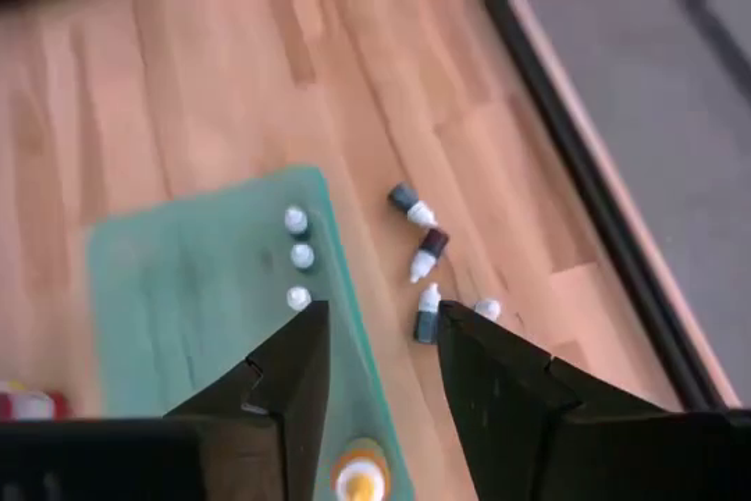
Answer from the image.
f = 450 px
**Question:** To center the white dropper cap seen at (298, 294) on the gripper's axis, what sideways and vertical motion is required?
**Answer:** 4.9 centimeters to the left and 9.8 centimeters down

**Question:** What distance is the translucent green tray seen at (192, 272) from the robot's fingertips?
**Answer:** 32.1 centimeters

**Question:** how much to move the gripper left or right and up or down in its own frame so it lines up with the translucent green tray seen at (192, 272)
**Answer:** 14.8 centimeters to the left and 10.4 centimeters down

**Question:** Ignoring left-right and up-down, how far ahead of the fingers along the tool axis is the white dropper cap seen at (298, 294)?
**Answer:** 21.2 centimeters

